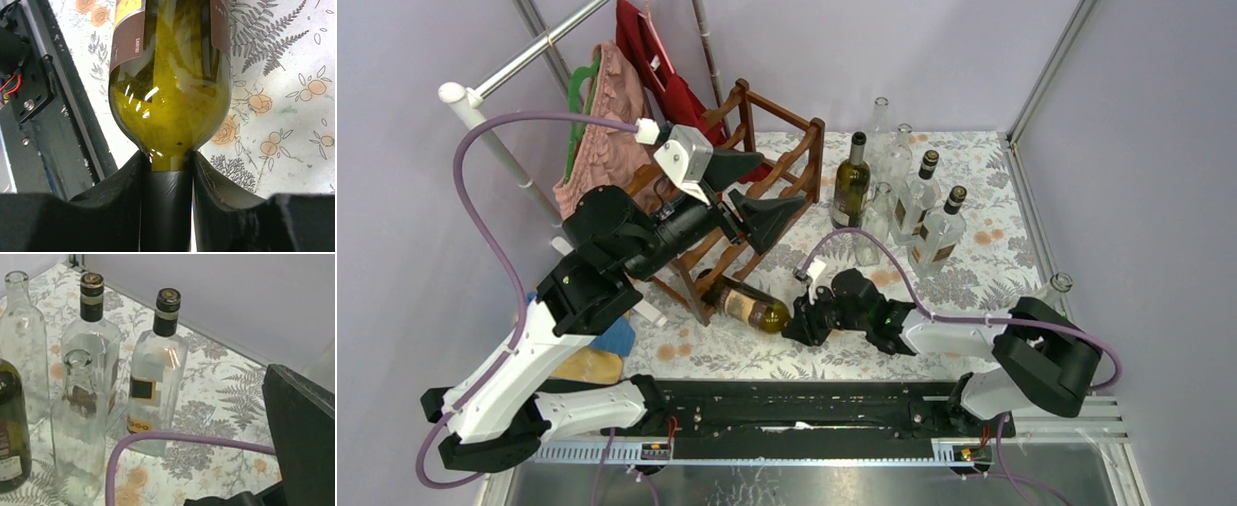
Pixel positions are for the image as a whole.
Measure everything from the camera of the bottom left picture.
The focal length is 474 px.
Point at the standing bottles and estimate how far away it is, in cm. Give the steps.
Pixel: (156, 375)
Edges: (133, 357), (185, 366)
Size in pixels = √((185 - 133)² + (366 - 357)²) = 53 px
Actual size ≈ 6.7 cm
Depth = focal length · actual size / size in pixels = 474 · 6.7 / 53 = 59.9 cm
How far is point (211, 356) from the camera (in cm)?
88.8
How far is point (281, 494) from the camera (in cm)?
41.2
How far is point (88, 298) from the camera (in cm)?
57.0
